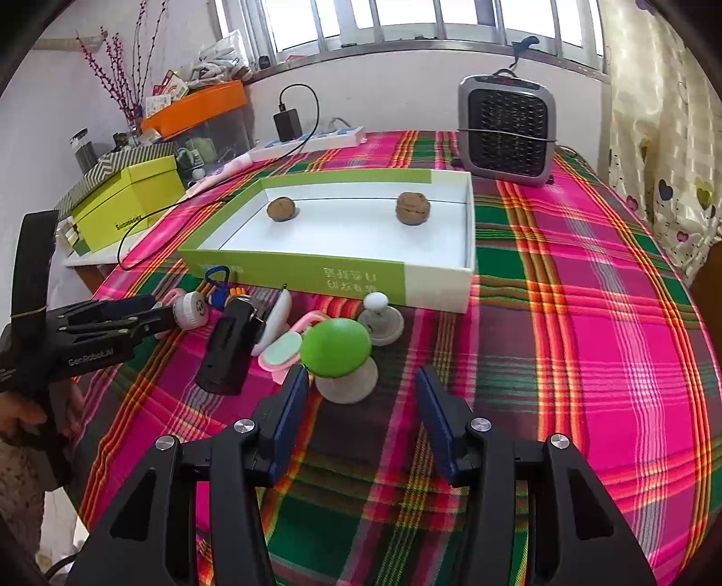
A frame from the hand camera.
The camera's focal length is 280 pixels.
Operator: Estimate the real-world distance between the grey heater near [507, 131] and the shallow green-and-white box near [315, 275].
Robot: 26.2 centimetres
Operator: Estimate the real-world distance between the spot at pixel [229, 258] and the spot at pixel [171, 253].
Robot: 17.8 centimetres
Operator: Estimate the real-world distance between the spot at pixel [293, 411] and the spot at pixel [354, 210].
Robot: 22.2 centimetres
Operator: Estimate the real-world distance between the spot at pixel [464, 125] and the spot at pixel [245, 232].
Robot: 27.5 centimetres
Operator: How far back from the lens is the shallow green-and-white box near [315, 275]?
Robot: 17.7 centimetres
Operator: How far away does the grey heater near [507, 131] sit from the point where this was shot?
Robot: 23.1 centimetres
